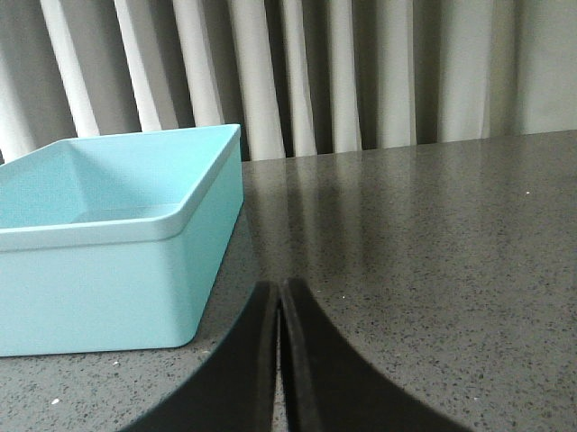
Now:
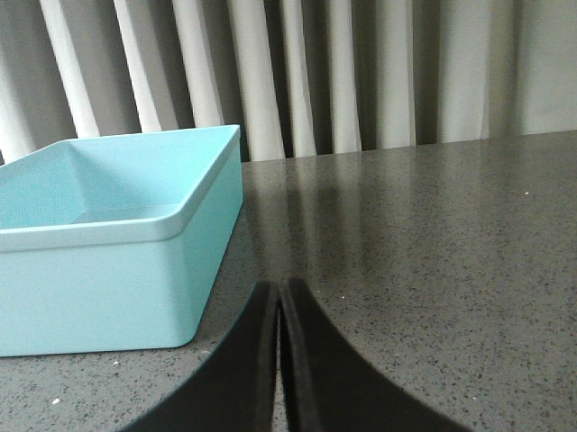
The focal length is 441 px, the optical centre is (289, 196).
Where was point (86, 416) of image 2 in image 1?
[85, 416]
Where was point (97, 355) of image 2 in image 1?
[97, 355]
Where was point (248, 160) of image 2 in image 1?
[248, 160]
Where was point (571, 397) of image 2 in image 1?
[572, 397]
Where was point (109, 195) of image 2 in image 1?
[109, 195]
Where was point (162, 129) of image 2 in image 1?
[162, 128]
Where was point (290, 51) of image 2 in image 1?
[291, 50]
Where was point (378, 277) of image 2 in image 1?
[378, 277]
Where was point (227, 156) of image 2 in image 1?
[227, 155]
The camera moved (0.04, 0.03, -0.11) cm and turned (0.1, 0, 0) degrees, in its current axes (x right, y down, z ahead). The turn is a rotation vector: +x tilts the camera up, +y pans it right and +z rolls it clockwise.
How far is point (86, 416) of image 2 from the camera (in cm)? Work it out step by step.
Match in image 1: (85, 416)
Lens distortion: small
With the camera's turn undone = (85, 416) rotated by (-0.1, 0, 0) degrees = (85, 417)
Disparity in x = 85 − 86 = -1 px, too small to triangulate
Estimated depth ≈ 27.2 cm
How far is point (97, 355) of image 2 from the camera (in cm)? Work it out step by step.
Match in image 1: (97, 355)
Lens distortion: small
With the camera's turn undone = (97, 355) rotated by (-0.1, 0, 0) degrees = (97, 356)
Disparity in y = 356 − 355 = 1 px, too small to triangulate
Estimated depth ≈ 32.3 cm
